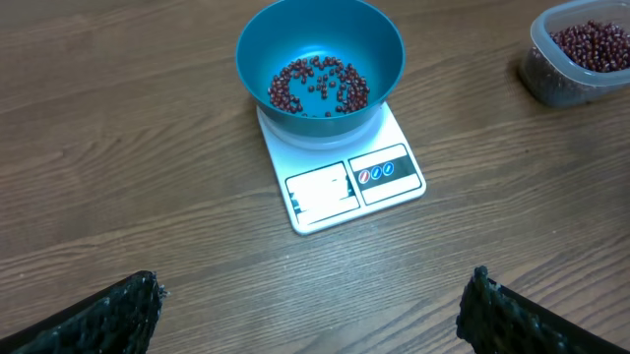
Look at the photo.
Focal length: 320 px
How big a vertical shift, in the gripper's frame, aims the gripper at the round blue bowl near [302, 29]? Use a full sentence.
Measured in the wrist cam image, the round blue bowl's vertical distance from the end effector's aim line is 6.4 cm up.
Does the end effector need a leftward or rightward shift to align with the round blue bowl? Use a full sentence.
Relative to my fingers, the round blue bowl is on my left.
What's the depth to the white scale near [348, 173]? Use a full sentence.
Relative to the camera, the white scale sits at a depth of 34.9 cm.
Determine the left-right offset of the white scale from the fingertips. Use a full sentence.
I need to move sideways to line up with the white scale, and the move is 3.6 cm to the right.
depth from camera for the round blue bowl
Use a full sentence.
Seen from the camera, the round blue bowl lies at a depth of 37.3 cm.
